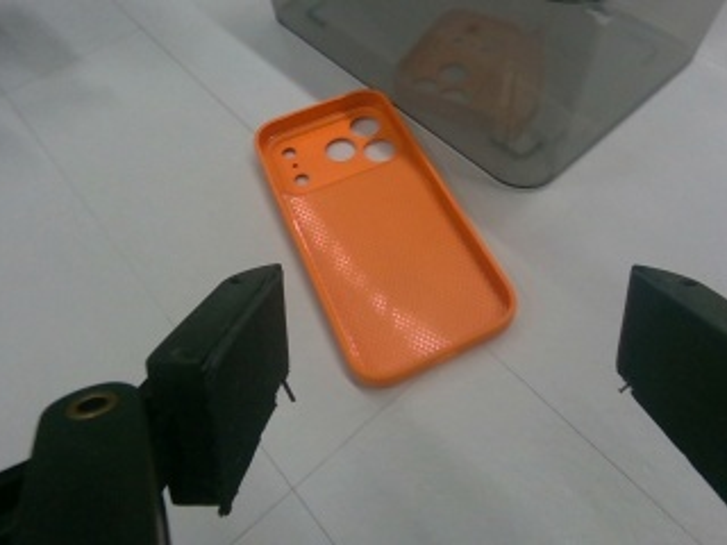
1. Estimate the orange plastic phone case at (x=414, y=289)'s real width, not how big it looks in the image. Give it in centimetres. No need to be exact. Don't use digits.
Seven centimetres.
